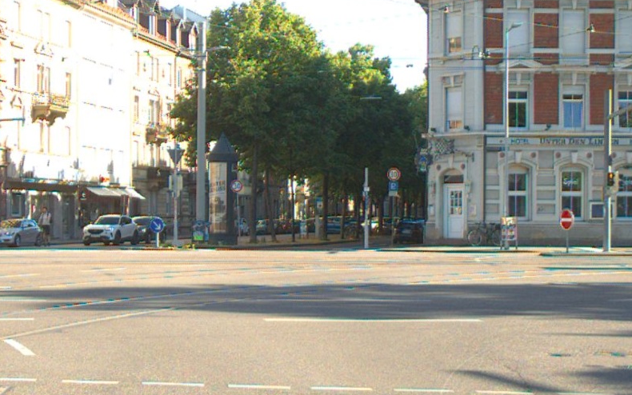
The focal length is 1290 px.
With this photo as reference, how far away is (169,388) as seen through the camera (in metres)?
10.4

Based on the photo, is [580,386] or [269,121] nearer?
[580,386]

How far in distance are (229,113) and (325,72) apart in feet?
18.7

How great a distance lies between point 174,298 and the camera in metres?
19.7

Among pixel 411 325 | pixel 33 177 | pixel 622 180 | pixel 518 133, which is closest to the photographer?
pixel 411 325

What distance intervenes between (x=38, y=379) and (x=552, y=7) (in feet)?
167

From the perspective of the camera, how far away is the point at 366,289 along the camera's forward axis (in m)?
22.9

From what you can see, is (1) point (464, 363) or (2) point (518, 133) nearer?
(1) point (464, 363)

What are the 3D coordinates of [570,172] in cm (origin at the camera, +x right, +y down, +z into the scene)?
(1148, -109, 5971)

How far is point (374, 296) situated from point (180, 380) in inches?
406

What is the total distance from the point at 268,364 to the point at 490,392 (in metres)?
2.25

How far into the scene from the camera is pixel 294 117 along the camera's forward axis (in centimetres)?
6879

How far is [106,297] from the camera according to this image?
19.8 m

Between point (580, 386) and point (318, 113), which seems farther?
point (318, 113)

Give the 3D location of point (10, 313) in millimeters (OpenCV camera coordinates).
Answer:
(-4110, 1477, 17092)

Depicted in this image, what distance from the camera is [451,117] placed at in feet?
197

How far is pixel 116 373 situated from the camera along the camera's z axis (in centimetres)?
1107

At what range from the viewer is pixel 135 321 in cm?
1623

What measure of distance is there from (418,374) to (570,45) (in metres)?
49.4

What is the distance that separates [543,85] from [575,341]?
45.1m

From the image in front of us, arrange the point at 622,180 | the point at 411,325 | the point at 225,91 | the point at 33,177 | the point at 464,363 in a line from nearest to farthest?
the point at 464,363
the point at 411,325
the point at 622,180
the point at 225,91
the point at 33,177

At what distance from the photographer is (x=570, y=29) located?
5930cm

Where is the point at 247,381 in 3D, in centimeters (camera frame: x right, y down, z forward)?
(-59, 150, 1099)
